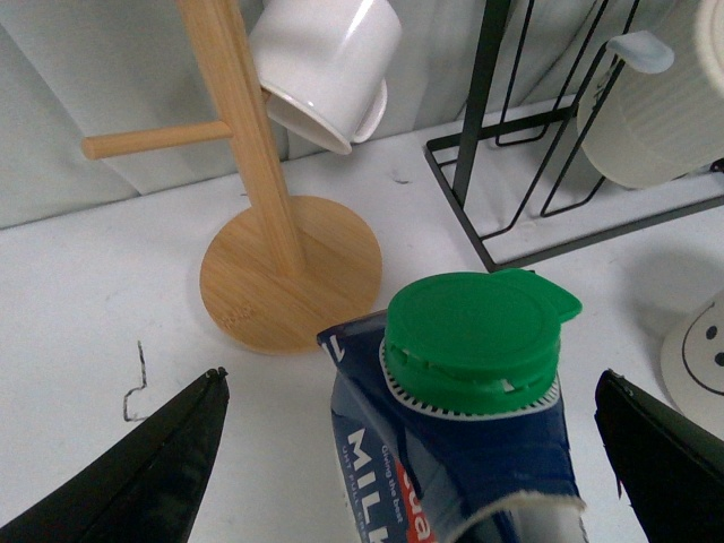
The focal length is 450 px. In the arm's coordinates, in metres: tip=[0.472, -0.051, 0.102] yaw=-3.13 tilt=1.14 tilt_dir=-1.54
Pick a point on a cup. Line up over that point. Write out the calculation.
Cup: at (322, 53)
Going straight down, the gripper lands at: (401, 373)
Gap right in the picture: about -0.027 m
Gap up in the picture: about 0.155 m
Picture right, in the arm's axes = (cos(yaw), sin(yaw)) = (cos(-3.13), sin(-3.13)) = (-1.000, -0.012)
Picture up, in the arm's axes = (-sin(yaw), cos(yaw)) = (0.012, -1.000)
Move = gap right * picture right + gap up * picture up = -0.027 * (-1.000, -0.012) + 0.155 * (0.012, -1.000) = (0.029, -0.155) m
Goal = tip + move = (0.472, -0.051) + (0.029, -0.155) = (0.501, -0.206) m
Length of the move = sqrt(0.029^2 + (-0.155)^2) = 0.158 m
Lined up before the move (within 0.02 m)? 0.158 >= 0.02, so no
